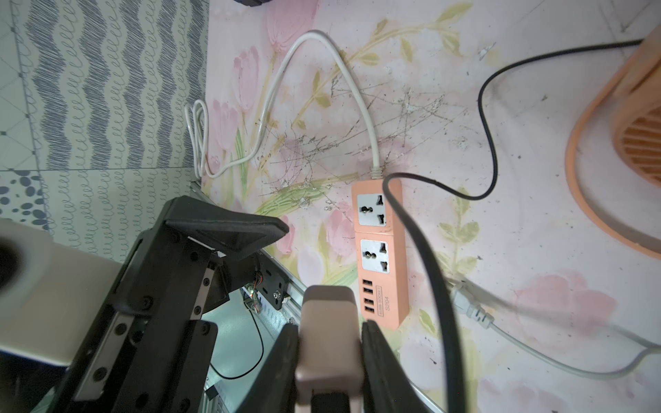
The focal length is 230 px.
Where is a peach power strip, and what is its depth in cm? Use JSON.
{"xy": [377, 224], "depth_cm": 25.7}
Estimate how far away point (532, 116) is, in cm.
19.1
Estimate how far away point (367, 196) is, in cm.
26.1
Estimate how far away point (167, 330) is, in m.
0.151
